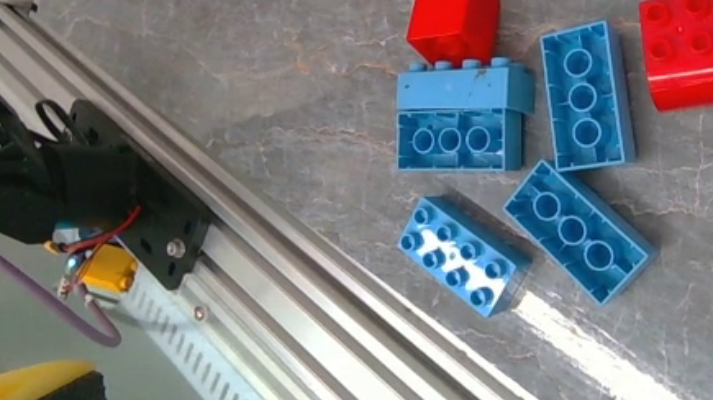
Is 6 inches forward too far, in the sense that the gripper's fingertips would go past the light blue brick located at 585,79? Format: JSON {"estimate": false}
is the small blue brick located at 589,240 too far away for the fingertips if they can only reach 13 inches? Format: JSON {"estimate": false}
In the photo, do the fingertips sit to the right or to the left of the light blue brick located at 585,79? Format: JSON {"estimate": "left"}
